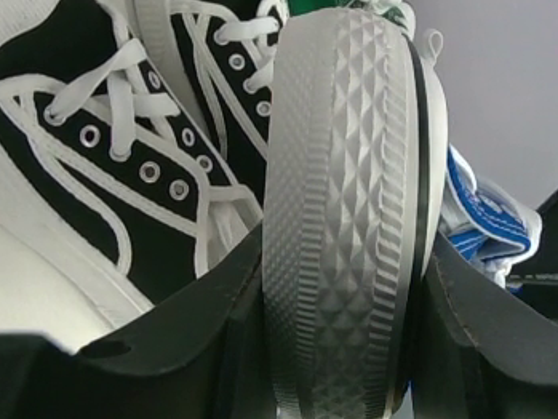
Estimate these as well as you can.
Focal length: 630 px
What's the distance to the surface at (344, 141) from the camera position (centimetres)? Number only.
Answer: 9.7
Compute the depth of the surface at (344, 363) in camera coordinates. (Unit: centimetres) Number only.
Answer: 10.6
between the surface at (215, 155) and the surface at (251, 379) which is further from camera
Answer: surface at (215, 155)
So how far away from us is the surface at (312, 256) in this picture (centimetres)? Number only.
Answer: 9.9
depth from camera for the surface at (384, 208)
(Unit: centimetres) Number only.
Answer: 9.7
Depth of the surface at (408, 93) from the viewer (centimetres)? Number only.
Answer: 10.1
